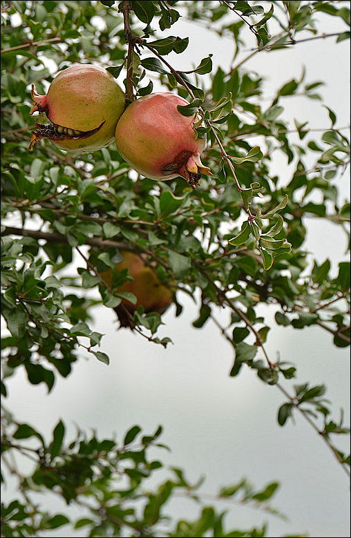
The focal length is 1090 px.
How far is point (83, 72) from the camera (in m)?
0.995
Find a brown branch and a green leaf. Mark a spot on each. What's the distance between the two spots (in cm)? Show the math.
Brown branch: pixel (202, 110), depth ≈ 98.5 cm
Green leaf: pixel (170, 45), depth ≈ 101.2 cm
Offset across the image ≈ 7.1 cm
Depth offset = 101.2 − 98.5 = 2.7 cm
Distance = √(offset across the image² + depth offset²) = √(7.1² + 2.7²) = 7.6 cm
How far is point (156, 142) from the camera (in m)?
0.968
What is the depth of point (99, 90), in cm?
98.0
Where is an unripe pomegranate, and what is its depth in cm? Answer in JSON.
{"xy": [79, 109], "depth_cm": 97.6}
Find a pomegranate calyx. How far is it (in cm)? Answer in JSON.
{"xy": [187, 168], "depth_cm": 98.5}
